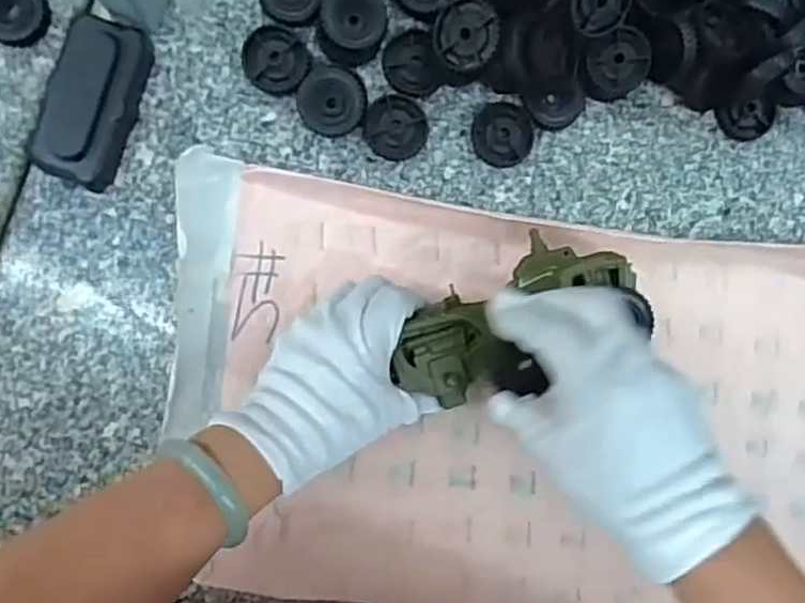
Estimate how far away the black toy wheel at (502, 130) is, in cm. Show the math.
Endpoints: (502, 101), (502, 168)
True span ≈ 4.8 cm
Span in pixels = 168 - 101 = 67 px
Focal length ≈ 680 px
Distance = focal length · true span / span in pixels = 680 · 4.8 / 67 = 48.7 cm
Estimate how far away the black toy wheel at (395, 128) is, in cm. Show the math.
Endpoints: (395, 94), (395, 161)
True span ≈ 4.7 cm
Span in pixels = 161 - 94 = 67 px
Distance = focal length · true span / span in pixels = 680 · 4.7 / 67 = 47.7 cm
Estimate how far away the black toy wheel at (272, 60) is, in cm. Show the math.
Endpoints: (276, 25), (276, 96)
True span ≈ 4.8 cm
Span in pixels = 96 - 25 = 71 px
Distance = focal length · true span / span in pixels = 680 · 4.8 / 71 = 46.0 cm
